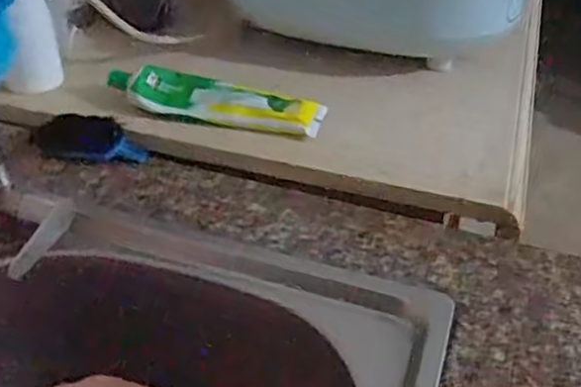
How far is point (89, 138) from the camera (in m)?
0.561
